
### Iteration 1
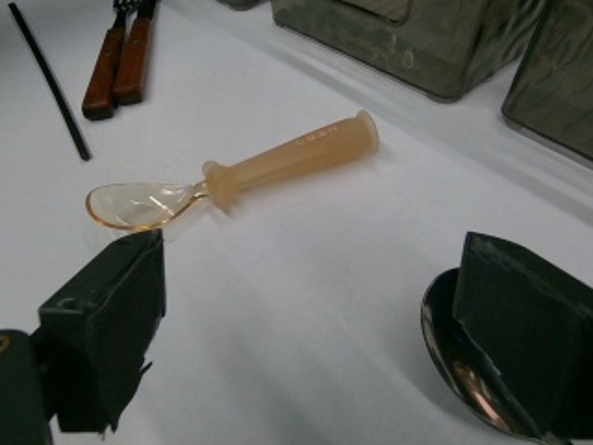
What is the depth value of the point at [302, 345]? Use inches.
5.3 inches
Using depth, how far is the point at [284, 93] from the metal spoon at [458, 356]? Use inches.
6.6 inches
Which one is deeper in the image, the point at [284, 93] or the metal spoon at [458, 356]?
the point at [284, 93]

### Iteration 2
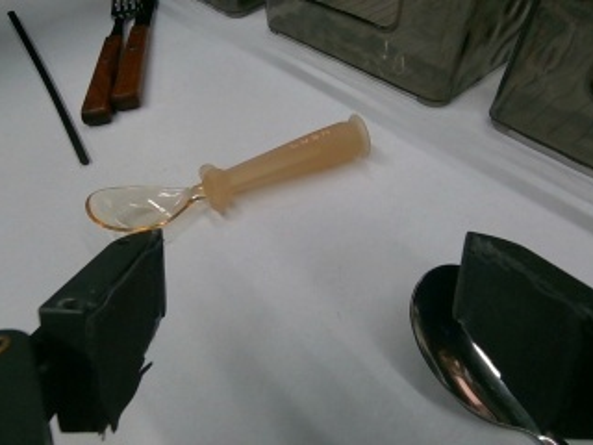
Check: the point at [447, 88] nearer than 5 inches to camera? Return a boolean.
false
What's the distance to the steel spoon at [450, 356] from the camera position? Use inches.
4.7 inches

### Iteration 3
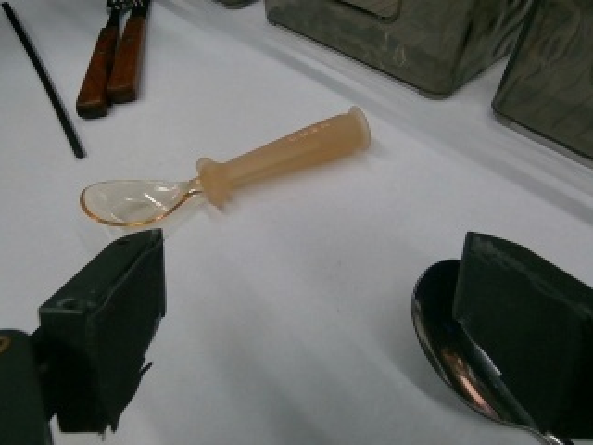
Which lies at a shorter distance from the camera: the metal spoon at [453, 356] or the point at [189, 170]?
the metal spoon at [453, 356]
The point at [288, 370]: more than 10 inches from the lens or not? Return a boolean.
false
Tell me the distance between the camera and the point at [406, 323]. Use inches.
5.5 inches
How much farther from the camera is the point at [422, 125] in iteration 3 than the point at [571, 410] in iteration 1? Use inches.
5.4 inches
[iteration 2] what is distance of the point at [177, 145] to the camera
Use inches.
8.4 inches
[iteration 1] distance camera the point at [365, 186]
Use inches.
7.1 inches
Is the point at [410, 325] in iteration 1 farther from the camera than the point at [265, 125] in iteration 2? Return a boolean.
false
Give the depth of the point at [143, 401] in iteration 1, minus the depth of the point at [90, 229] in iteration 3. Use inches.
-1.8 inches
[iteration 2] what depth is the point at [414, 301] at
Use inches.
5.1 inches
